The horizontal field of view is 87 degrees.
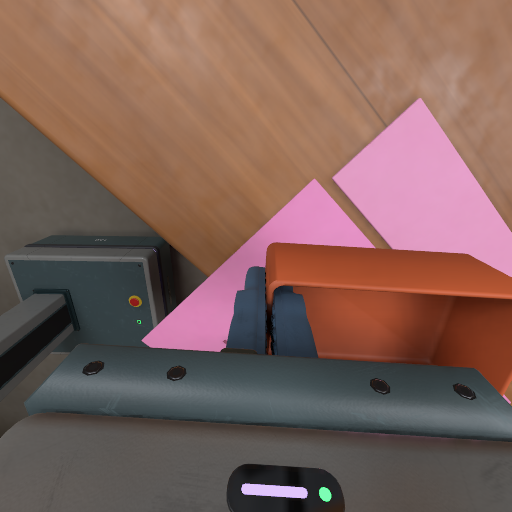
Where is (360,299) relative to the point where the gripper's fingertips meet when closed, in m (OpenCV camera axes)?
(0.064, 0.014, 0.020)

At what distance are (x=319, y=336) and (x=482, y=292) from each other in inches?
4.01

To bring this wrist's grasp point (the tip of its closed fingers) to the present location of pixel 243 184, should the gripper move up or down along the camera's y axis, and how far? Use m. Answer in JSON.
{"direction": "up", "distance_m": 0.110}

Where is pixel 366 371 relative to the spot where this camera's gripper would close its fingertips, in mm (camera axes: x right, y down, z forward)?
(22, 15, -92)

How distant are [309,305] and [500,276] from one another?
103 mm

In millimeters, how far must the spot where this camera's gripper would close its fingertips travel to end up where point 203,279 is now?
1116

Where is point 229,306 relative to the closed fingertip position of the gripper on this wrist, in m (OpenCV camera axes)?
(-0.049, 0.064, 0.263)

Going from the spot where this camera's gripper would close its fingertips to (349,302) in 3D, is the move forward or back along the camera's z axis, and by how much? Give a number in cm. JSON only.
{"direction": "forward", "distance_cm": 2.1}

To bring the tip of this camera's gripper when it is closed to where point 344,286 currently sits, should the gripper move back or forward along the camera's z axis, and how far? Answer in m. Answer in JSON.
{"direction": "back", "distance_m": 0.041}

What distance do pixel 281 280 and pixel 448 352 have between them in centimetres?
14.3

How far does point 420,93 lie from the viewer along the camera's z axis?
0.31 m

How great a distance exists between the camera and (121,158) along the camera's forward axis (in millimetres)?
349

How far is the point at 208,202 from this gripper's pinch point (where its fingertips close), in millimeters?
234

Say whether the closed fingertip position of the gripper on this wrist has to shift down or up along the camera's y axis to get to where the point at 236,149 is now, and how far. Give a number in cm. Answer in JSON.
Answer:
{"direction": "up", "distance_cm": 15.0}

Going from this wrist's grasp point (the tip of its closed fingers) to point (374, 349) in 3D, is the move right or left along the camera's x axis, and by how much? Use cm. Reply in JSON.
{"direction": "right", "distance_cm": 8.0}

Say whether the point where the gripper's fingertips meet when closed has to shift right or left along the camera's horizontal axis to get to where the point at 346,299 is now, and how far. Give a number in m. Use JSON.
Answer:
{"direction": "right", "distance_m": 0.054}

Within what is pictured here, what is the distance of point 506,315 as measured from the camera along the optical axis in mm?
142

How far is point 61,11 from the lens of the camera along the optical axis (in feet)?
0.96

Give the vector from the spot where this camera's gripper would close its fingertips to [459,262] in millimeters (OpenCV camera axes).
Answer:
(109, -12, -9)

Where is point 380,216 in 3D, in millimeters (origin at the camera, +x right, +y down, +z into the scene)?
(168, -53, 364)
